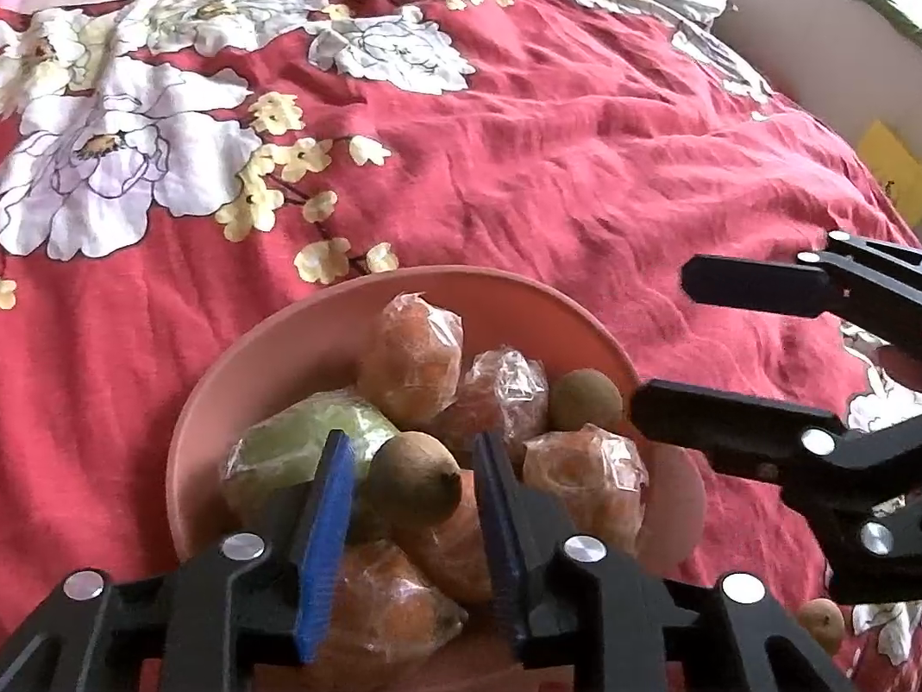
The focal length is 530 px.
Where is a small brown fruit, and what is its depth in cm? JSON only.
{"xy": [416, 481], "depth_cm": 12.0}
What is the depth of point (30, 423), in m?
0.138
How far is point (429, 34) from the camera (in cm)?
32.4
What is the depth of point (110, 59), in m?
0.267
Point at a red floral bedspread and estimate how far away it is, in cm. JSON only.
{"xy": [498, 134], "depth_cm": 25.5}
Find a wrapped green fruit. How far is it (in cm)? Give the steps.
Location: (299, 435)
Opposite edges: (223, 481), (384, 417)
Size in pixels = sqrt((384 - 223)^2 + (481 - 417)^2) = 173 px
Real size ≈ 4.8 cm
Distance from the camera = focal length * real size / size in pixels = 530 * 4.8 / 173 = 14.7 cm
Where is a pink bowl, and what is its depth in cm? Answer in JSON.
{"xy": [273, 339], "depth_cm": 16.7}
